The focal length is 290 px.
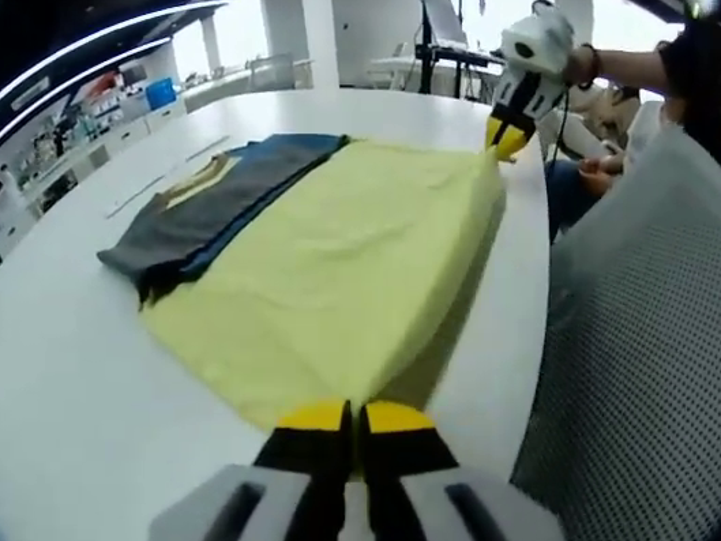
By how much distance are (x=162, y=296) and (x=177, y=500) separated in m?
0.17

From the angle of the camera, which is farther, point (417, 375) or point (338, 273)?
point (338, 273)

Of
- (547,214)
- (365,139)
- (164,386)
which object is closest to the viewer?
(164,386)

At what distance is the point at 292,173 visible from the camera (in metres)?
0.33

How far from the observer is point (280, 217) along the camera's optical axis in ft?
0.89

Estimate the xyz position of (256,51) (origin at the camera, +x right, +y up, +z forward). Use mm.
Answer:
(-1769, 3891, 3742)

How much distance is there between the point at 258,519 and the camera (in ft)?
0.14

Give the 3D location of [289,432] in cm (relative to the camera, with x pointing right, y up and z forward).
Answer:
(-2.4, -5.5, 8.5)

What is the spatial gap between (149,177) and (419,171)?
485 millimetres

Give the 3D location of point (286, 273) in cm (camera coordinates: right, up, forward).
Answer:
(-5.6, -0.2, 21.7)

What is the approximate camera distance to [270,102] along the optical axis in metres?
0.71

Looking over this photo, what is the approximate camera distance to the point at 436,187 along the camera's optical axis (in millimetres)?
292

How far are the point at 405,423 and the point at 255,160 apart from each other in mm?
386

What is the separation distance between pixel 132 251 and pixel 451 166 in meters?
0.39

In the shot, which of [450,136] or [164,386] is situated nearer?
[164,386]

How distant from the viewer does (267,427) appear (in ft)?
0.44

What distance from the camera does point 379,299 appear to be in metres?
0.19

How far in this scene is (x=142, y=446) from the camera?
0.12 meters

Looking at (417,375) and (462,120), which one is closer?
(417,375)

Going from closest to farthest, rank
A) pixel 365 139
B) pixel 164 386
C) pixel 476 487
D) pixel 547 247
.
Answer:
pixel 476 487 < pixel 164 386 < pixel 547 247 < pixel 365 139

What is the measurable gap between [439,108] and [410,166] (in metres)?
0.35

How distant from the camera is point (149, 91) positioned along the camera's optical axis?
1605 mm

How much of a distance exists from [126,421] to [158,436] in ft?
0.12
